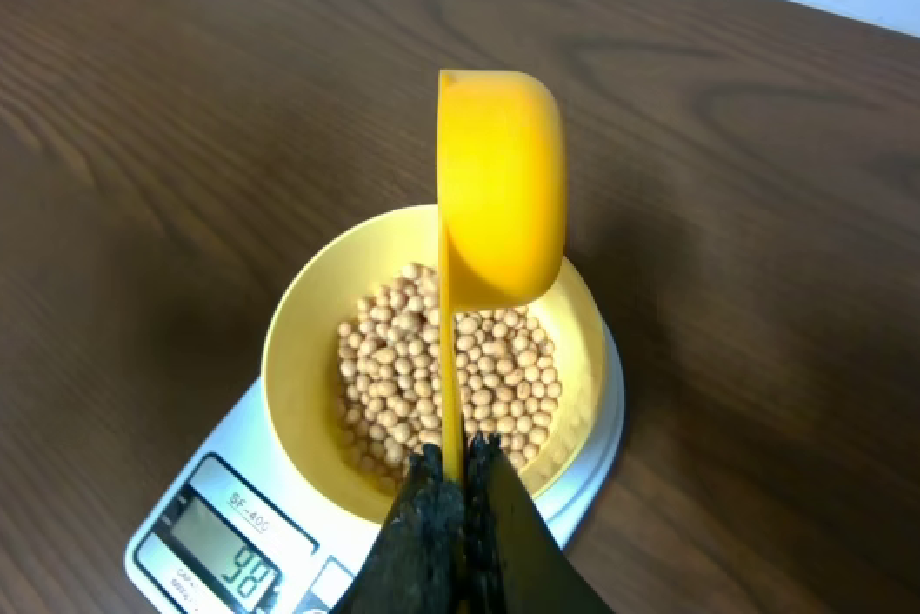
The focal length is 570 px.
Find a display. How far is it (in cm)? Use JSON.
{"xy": [230, 559], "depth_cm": 23.3}
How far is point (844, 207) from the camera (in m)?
0.294
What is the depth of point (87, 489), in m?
0.272
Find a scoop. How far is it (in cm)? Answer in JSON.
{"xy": [489, 237], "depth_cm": 12.0}
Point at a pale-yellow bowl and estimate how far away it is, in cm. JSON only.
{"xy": [392, 240], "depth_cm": 22.6}
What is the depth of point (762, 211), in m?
0.298
